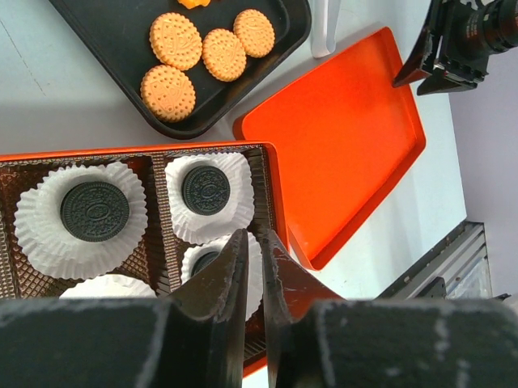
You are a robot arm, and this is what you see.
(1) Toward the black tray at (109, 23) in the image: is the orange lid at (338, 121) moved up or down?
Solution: up
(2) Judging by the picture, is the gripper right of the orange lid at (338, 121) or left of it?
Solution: left
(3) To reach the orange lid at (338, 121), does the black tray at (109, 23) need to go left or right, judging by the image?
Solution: right
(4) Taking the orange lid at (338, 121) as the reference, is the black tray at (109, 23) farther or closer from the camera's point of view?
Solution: closer
